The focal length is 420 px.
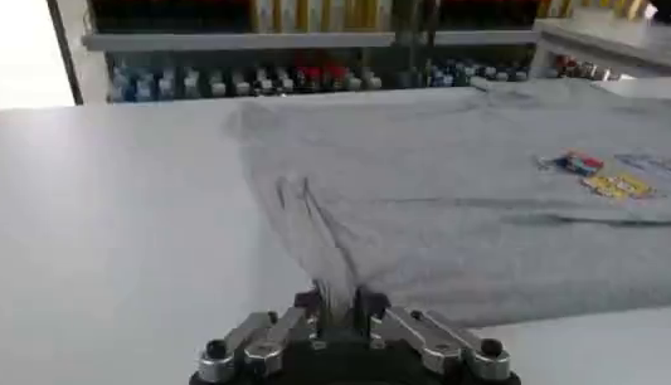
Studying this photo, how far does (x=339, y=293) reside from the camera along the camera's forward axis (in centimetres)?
21.9

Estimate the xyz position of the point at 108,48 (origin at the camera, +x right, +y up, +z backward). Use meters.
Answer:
(-0.614, 0.390, -1.098)

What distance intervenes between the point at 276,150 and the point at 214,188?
0.272ft

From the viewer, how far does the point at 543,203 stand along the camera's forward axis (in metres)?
0.333

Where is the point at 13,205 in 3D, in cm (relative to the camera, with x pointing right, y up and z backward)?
(-23.8, -1.0, -29.3)

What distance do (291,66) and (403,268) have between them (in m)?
1.263

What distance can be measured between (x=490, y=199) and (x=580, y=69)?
1560mm

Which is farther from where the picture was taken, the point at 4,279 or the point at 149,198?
the point at 149,198

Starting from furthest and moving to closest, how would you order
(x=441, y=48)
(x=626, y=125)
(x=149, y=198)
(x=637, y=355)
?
(x=441, y=48) → (x=626, y=125) → (x=149, y=198) → (x=637, y=355)

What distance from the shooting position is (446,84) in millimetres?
1444

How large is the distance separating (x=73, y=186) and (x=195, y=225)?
0.120 meters

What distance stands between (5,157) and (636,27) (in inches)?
57.42

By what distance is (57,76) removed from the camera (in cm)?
163.7

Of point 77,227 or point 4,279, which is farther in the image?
point 77,227

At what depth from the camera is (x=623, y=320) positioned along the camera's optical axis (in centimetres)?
23.5

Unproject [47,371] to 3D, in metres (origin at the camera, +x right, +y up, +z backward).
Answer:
(-0.134, -0.084, -0.184)

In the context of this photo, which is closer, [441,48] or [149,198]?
[149,198]

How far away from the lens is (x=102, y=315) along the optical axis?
21.4 centimetres

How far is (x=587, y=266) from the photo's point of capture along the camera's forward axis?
0.873 feet

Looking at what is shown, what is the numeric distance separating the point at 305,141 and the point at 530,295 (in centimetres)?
24.9

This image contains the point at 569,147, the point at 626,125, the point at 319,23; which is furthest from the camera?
the point at 319,23

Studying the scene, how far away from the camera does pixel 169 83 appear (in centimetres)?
118.8

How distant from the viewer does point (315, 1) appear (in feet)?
3.955
